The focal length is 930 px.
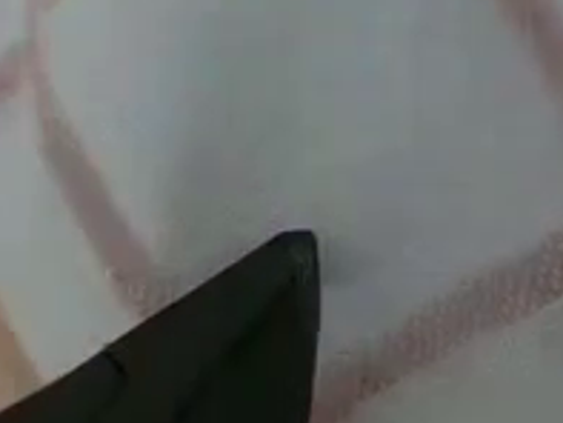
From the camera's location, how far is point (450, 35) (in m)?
0.117

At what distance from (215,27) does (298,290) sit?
5.0 cm

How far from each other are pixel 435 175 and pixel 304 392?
0.124 feet

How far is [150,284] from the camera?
13.9 cm

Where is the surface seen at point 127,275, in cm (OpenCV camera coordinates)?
(-2.1, 0.9, 14.0)

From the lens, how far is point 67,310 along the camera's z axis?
0.147 meters

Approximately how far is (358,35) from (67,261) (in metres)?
0.058

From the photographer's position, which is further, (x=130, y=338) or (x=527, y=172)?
(x=527, y=172)

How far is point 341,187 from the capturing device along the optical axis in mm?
126

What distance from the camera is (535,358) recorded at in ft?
0.401

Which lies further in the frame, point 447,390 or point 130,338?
point 447,390

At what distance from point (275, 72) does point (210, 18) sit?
1.2 cm

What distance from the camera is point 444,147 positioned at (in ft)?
0.394

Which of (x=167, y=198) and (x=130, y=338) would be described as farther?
(x=167, y=198)

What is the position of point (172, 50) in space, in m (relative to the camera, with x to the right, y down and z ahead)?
(-0.015, -0.023, 0.133)

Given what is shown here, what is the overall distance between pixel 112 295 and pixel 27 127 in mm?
28

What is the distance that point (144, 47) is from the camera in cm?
13.4

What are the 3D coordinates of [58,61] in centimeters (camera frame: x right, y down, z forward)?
(-3.2, -2.2, 14.0)

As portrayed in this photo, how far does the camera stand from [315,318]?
4.13 inches

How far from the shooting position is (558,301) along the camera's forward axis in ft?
0.383
